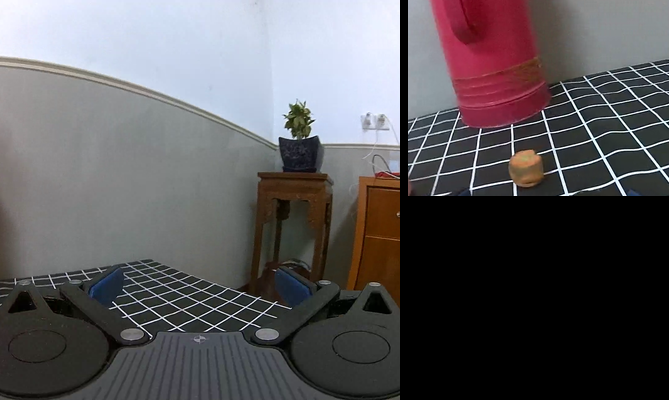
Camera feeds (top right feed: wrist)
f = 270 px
Operator: Compare the depth of the tall red thermos seen at (487, 17) and the dull orange-green fruit seen at (526, 168); which is closer to the camera?
Robot: The dull orange-green fruit.
Operator: How much jaw opening does the dull orange-green fruit seen at (526, 168) require? I need it in centimetres. Round it. Write numbers in words.
Robot: Three centimetres.
